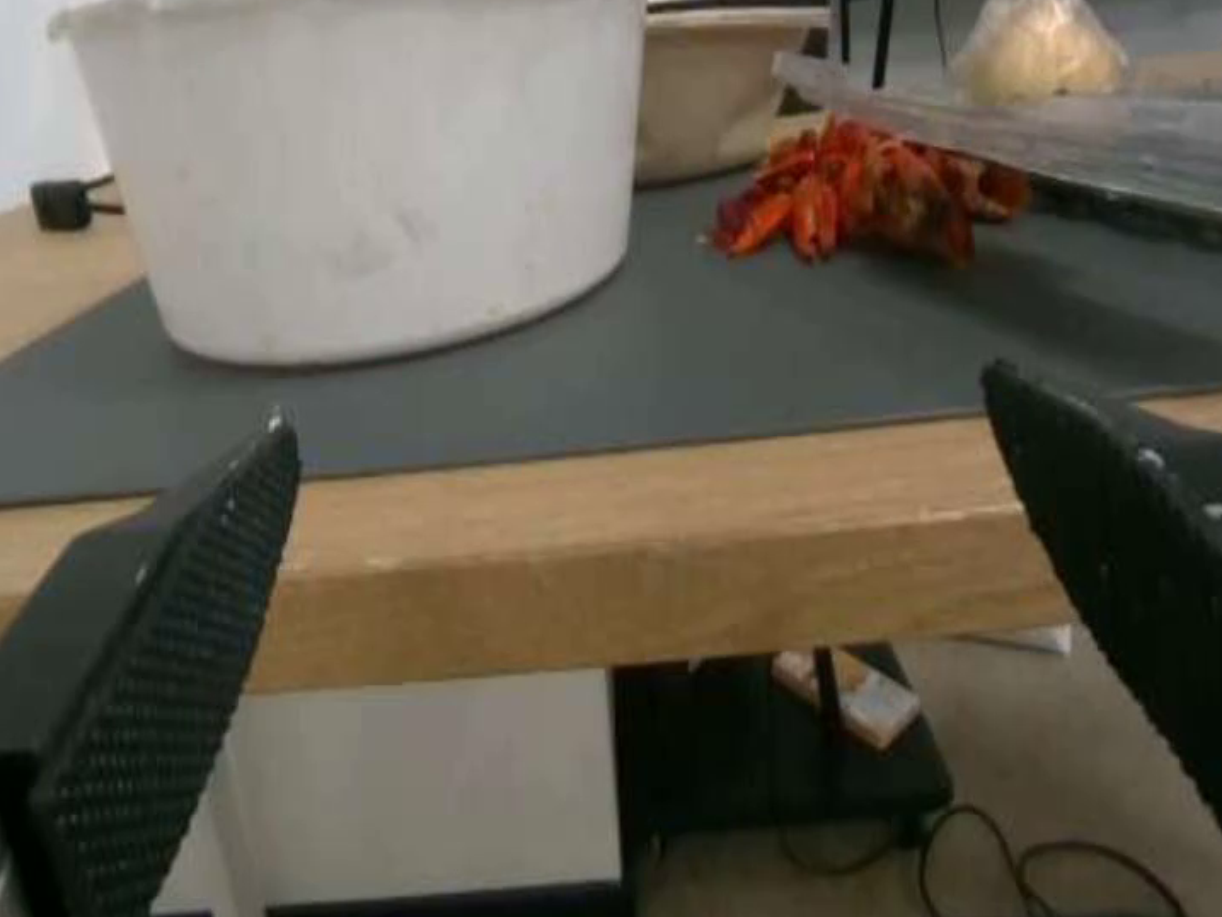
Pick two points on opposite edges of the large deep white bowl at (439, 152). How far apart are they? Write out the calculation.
Actual span ≈ 18.1 cm
Endpoints: (118, 178), (635, 137)
Span in the image = √((635 - 118)² + (178 - 137)²) = 519 px
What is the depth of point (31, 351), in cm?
32.9
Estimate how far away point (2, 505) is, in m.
0.21
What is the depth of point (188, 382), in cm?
27.5
